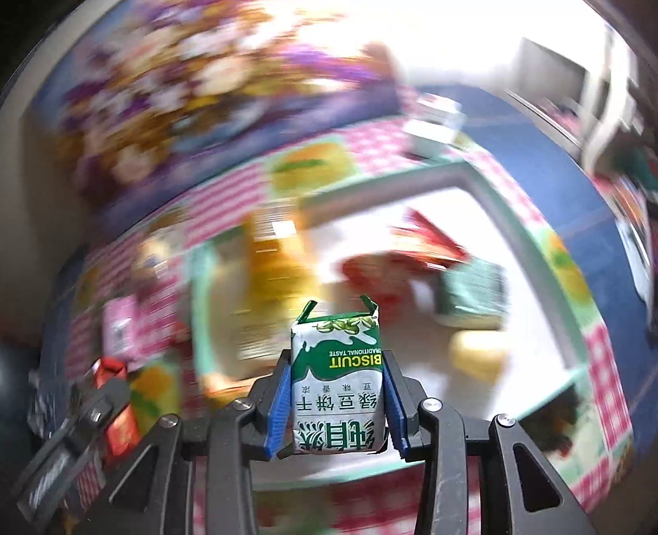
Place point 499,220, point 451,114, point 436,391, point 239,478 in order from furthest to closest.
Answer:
point 451,114 → point 499,220 → point 436,391 → point 239,478

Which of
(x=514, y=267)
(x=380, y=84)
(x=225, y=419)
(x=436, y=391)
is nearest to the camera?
(x=225, y=419)

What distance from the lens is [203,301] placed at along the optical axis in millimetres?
212

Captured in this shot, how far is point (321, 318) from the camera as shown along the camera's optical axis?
115 mm

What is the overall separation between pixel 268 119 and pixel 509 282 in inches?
14.41

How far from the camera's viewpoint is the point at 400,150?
295 millimetres

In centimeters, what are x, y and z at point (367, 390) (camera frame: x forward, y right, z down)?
(9.6, 1.6, 5.1)

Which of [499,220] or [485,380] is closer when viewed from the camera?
[485,380]

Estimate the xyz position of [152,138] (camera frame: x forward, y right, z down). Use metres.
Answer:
(0.291, -0.275, -0.209)

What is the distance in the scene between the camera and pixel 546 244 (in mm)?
190

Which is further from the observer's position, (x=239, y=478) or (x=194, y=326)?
(x=194, y=326)

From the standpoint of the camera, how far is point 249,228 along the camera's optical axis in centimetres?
19.9

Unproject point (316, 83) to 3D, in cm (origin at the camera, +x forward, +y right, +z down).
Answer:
(29.8, -2.0, -26.6)

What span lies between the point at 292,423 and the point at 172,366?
200mm

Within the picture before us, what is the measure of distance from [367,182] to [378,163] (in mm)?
69

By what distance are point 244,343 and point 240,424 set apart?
0.423 feet

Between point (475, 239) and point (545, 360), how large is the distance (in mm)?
128

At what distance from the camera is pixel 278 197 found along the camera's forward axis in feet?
0.969

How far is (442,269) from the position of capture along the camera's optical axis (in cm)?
16.4

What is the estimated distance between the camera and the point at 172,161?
32.7cm

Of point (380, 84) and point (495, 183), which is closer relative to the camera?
point (495, 183)

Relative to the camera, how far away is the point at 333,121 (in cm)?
34.2

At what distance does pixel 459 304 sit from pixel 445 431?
11.6 cm
